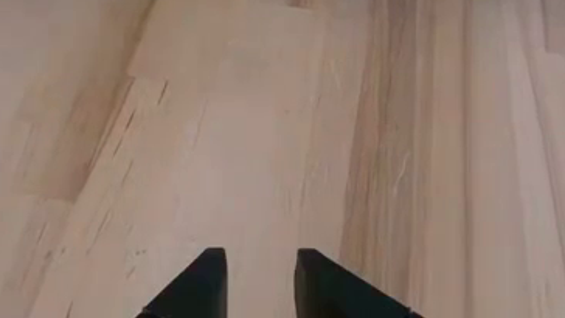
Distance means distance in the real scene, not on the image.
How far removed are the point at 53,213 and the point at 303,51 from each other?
144mm

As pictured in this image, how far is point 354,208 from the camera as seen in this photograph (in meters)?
0.216

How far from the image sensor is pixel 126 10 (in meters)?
0.266

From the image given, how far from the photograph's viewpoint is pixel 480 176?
0.761ft

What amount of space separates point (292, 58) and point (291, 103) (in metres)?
0.029

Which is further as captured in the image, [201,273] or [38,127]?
[38,127]

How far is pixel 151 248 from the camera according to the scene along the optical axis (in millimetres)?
195

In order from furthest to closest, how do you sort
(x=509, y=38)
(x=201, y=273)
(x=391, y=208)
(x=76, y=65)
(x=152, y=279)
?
(x=509, y=38), (x=76, y=65), (x=391, y=208), (x=152, y=279), (x=201, y=273)

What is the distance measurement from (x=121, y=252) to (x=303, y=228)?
0.074 m

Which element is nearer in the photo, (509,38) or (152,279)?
(152,279)

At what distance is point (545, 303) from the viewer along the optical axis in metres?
0.203

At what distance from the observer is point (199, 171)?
0.712 feet

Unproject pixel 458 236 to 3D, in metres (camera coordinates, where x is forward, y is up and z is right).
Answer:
(0.214, -0.032, 0.071)

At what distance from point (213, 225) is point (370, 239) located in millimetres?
64

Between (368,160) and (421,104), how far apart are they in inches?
1.72

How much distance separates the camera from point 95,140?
220mm

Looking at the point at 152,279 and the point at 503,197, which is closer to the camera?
the point at 152,279

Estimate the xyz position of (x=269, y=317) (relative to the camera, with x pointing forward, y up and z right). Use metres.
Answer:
(0.187, -0.059, -0.005)

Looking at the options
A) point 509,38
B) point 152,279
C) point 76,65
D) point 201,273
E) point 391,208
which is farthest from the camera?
point 509,38

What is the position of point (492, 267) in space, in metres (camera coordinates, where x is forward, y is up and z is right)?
(0.208, -0.043, 0.082)

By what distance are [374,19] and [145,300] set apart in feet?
0.616

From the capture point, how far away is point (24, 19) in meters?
0.255

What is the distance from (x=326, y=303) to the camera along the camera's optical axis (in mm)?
87
